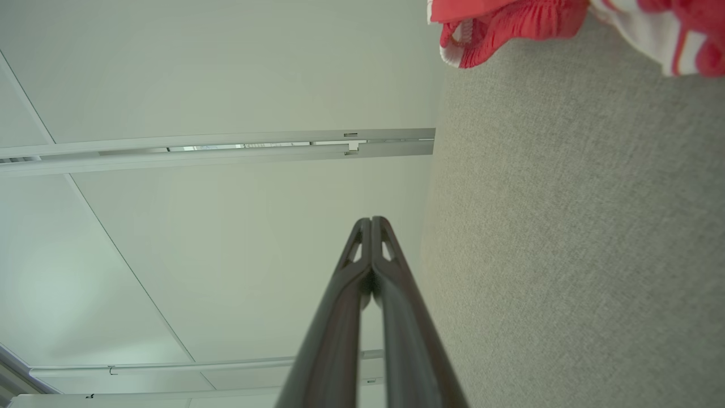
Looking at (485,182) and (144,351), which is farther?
(144,351)

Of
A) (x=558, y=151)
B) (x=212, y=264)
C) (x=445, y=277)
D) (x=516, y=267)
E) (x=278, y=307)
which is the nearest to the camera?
(x=558, y=151)

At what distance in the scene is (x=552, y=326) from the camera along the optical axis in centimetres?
17.3

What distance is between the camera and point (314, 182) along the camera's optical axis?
0.790 meters

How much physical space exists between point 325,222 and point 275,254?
0.214m

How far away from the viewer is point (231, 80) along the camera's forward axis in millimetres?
645

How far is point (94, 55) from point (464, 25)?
814 millimetres

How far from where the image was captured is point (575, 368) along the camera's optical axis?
15.7 centimetres

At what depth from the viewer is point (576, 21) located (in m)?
0.112

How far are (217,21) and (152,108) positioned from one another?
0.887ft

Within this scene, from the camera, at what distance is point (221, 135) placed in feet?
2.335

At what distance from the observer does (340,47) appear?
618 millimetres

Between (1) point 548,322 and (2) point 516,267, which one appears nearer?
(1) point 548,322

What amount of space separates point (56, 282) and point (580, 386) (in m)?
1.421

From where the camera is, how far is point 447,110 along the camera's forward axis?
1.129 ft

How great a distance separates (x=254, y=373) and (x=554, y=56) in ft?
5.217

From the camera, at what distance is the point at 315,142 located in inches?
29.07

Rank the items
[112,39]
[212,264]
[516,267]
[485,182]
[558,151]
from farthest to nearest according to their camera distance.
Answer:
[212,264], [112,39], [485,182], [516,267], [558,151]

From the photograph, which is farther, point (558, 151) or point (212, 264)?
point (212, 264)

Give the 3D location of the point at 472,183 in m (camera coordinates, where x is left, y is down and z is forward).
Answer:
(-0.109, -0.019, 0.272)

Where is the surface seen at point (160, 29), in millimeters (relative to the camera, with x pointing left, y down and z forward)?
(429, -373, 578)

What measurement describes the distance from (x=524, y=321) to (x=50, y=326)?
1.670 metres

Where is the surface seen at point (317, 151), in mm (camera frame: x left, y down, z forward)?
(115, -138, 741)
